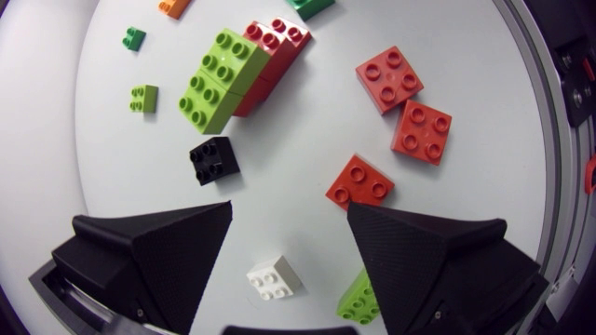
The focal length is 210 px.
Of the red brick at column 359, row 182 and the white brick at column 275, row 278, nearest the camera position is the red brick.
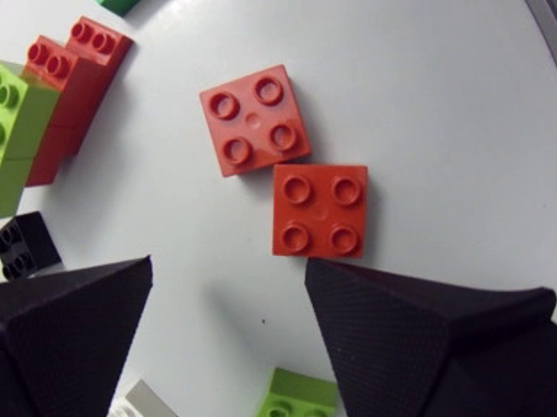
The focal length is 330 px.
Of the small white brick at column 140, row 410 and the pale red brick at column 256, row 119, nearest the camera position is the pale red brick.
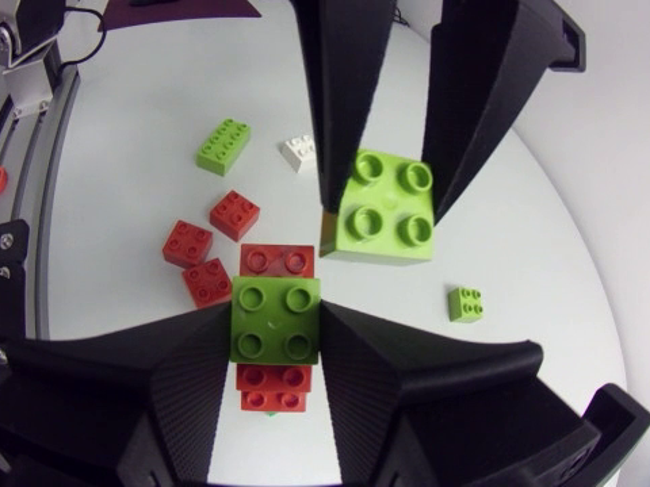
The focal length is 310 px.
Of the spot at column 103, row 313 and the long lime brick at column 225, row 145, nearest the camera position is the spot at column 103, row 313.
